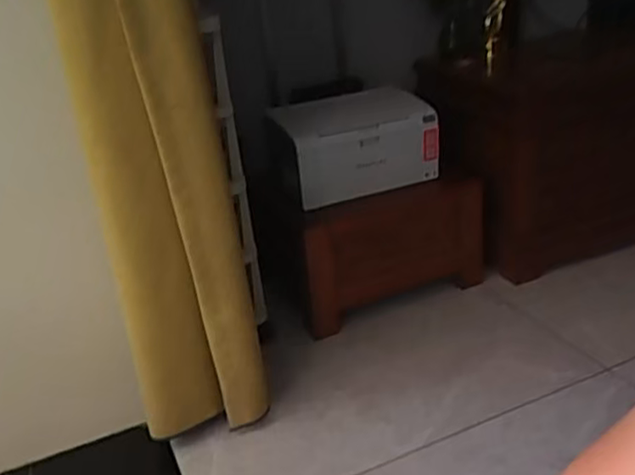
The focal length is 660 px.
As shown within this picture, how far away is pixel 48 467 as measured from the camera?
4.004 feet

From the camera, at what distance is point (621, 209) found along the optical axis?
5.604 ft

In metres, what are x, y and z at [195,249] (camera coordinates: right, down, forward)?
(-0.199, 0.020, 1.079)

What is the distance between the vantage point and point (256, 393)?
1.203 meters

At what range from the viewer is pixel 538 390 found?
1.241 metres

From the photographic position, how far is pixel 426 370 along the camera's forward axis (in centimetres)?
133.5

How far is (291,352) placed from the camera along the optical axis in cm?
142.8

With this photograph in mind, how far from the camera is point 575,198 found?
1672 mm

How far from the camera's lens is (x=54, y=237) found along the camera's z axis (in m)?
1.323

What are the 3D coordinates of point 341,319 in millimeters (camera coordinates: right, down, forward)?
(56, 189, 1524)

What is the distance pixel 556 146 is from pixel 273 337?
0.853 meters

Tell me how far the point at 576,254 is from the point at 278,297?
77.4 centimetres

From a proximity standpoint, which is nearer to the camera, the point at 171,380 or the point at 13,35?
the point at 13,35

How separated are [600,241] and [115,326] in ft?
4.010

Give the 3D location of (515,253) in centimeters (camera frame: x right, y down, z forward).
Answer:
(48.6, 3.9, 161.6)

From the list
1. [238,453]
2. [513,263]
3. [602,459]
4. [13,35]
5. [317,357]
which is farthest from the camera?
[513,263]

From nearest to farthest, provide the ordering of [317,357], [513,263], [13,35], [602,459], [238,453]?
1. [602,459]
2. [13,35]
3. [238,453]
4. [317,357]
5. [513,263]

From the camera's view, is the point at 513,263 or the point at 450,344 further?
the point at 513,263

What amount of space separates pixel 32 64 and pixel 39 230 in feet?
1.408

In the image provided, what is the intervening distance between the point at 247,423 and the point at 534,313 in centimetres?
70.9

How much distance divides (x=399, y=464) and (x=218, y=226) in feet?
1.663

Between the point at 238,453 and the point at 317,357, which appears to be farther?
the point at 317,357

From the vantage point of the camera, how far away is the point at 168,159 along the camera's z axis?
1.023 m
